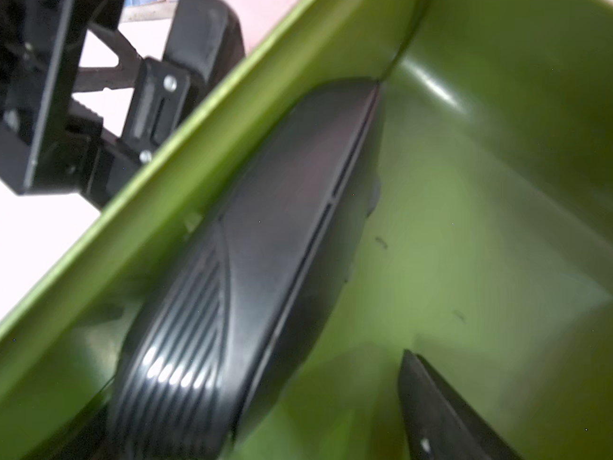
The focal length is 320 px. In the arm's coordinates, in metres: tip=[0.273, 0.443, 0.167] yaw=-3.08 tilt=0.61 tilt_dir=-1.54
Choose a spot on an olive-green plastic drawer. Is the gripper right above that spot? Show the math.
Olive-green plastic drawer: at (537, 130)
Where the gripper would land: (286, 293)
Offset right in the image: about 0.091 m
Offset up in the image: about 0.076 m
Image right, in the arm's axes = (cos(yaw), sin(yaw)) = (cos(-3.08), sin(-3.08)) = (-0.998, -0.062)
Image up, in the arm's axes = (-sin(yaw), cos(yaw)) = (0.062, -0.998)
Move = offset right * image right + offset up * image up = 0.091 * (-0.998, -0.062) + 0.076 * (0.062, -0.998) = (-0.086, -0.081) m
Goal = tip + move = (0.273, 0.443) + (-0.086, -0.081) = (0.187, 0.362) m
Distance to move = sqrt((-0.086)^2 + (-0.081)^2) = 0.118 m
Lined up (within 0.02 m)? 0.118 >= 0.02, so no
